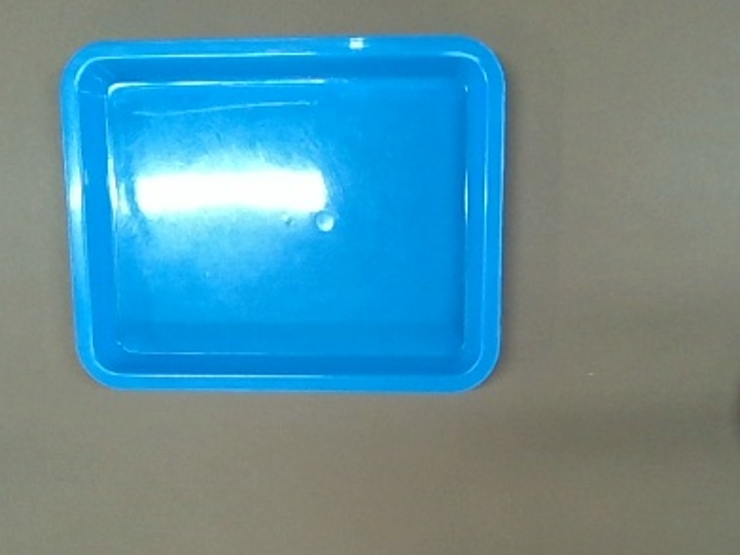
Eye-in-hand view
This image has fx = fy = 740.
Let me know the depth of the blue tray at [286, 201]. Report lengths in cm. ~58 centimetres
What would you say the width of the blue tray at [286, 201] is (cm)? ~33 centimetres
